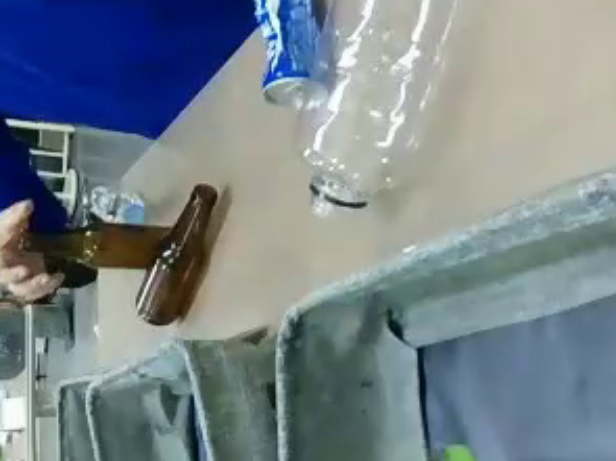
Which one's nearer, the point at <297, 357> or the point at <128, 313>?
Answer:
Closer: the point at <297, 357>
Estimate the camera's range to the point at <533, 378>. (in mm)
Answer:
Roughly 386 mm.
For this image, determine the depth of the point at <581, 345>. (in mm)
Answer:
Approximately 359 mm.
